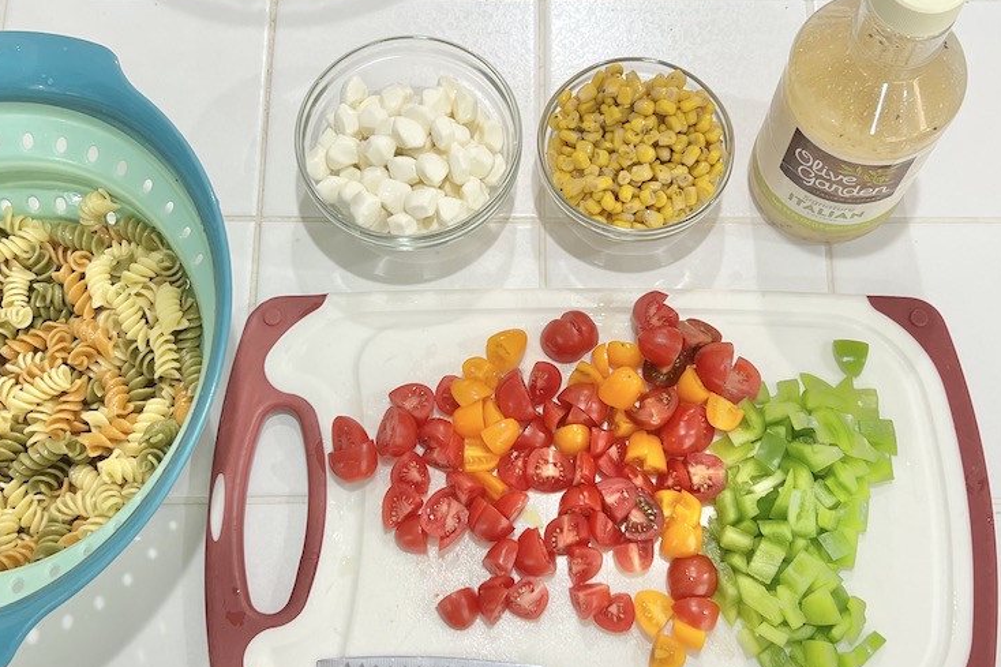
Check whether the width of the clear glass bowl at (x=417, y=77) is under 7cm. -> no
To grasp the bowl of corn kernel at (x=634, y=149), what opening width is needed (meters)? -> 0.098m
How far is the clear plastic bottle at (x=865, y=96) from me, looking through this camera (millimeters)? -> 663mm
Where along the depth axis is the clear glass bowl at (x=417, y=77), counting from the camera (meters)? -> 0.787m
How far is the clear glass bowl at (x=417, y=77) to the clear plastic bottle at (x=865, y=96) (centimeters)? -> 23.7cm
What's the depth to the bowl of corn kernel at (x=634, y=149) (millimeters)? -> 718mm
